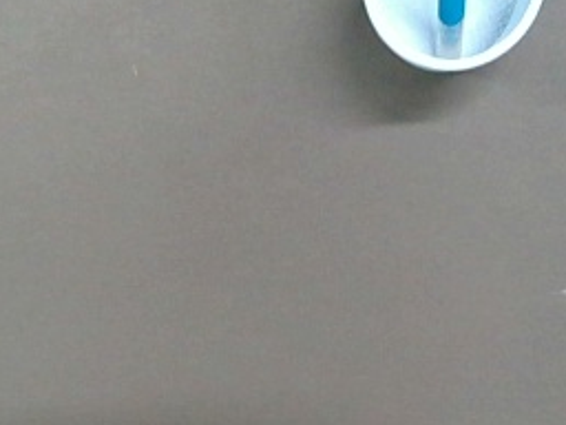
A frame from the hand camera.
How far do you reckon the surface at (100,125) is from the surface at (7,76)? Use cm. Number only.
6.9
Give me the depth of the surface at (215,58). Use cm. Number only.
55.7
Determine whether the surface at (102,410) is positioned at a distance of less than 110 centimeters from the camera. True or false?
true
